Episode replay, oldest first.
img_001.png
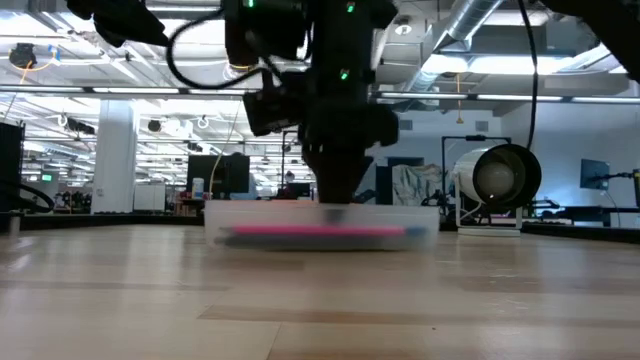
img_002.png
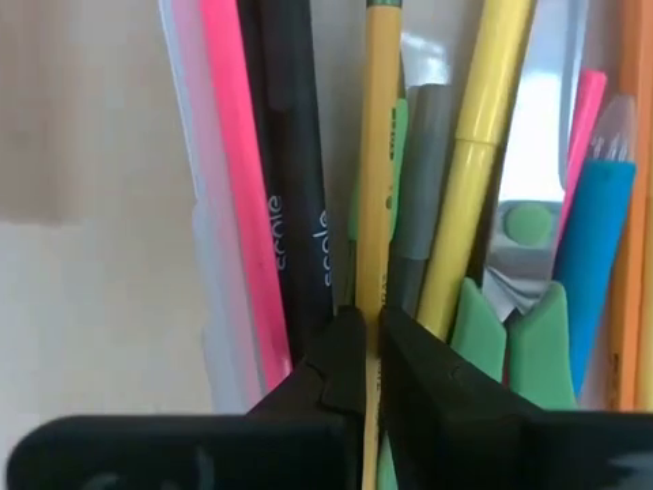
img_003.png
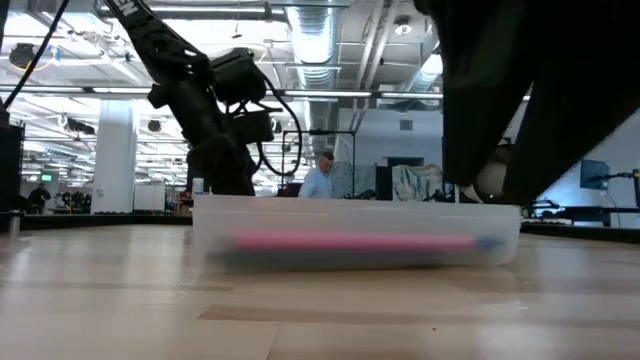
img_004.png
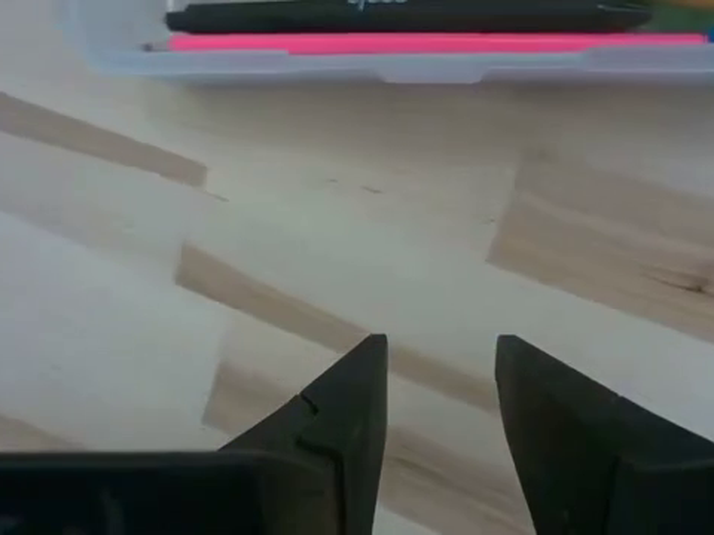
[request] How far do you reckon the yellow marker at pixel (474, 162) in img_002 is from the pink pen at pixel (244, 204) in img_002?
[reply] 55 millimetres.
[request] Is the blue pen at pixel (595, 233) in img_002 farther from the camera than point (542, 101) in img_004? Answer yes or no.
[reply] No.
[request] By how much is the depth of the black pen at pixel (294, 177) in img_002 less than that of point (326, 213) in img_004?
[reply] 56 millimetres.
